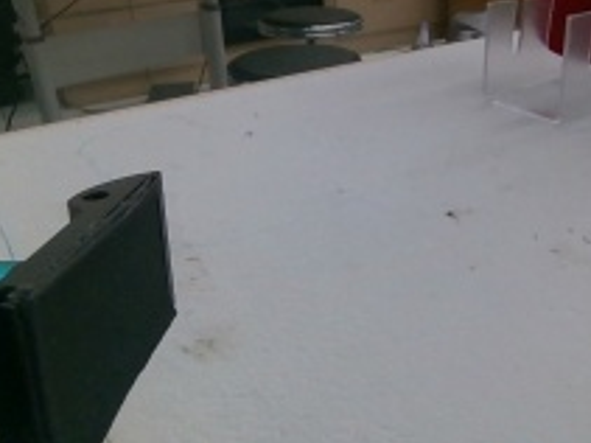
Measure how far the spot at <91, 91> and the spot at <54, 292> are from each other.
1: 1.78m
2: 2.64m
3: 1.19m
=> 2
Say whether the spot at <54, 292> sits closer to the lens than the spot at <68, 99> does.
1: No
2: Yes
=> 2
Quick one: depth of the spot at <85, 413>?
1: 0.17m
2: 0.08m
=> 2
